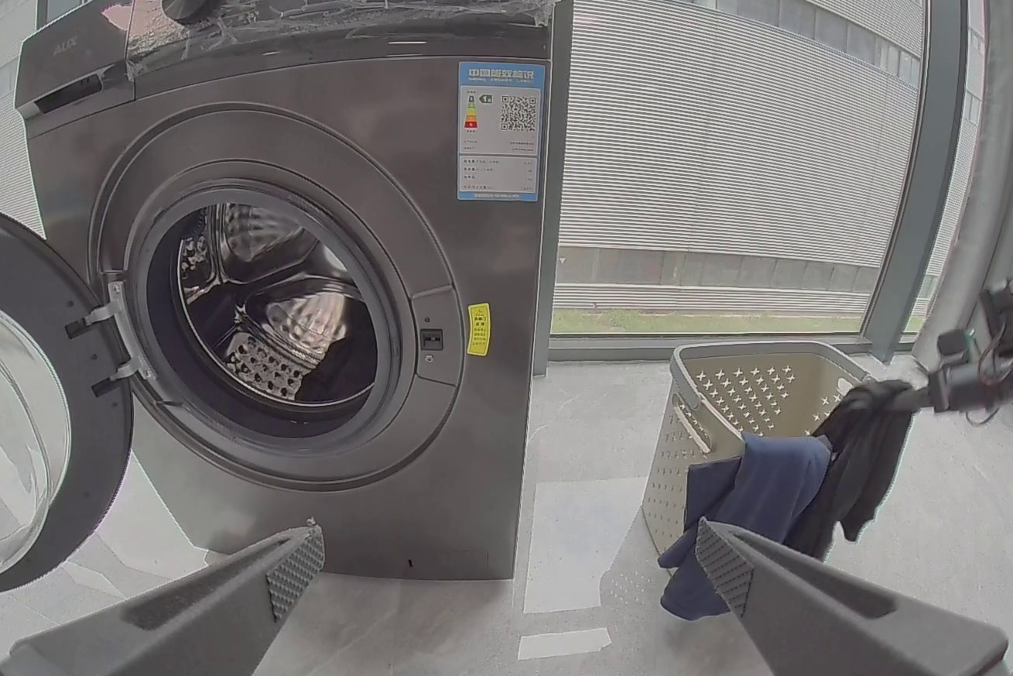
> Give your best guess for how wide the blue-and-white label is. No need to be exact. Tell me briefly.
roughly 7 cm
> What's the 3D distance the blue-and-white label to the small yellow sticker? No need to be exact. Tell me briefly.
18 cm or so.
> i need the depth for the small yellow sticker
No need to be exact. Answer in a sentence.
It's about 38 cm away.
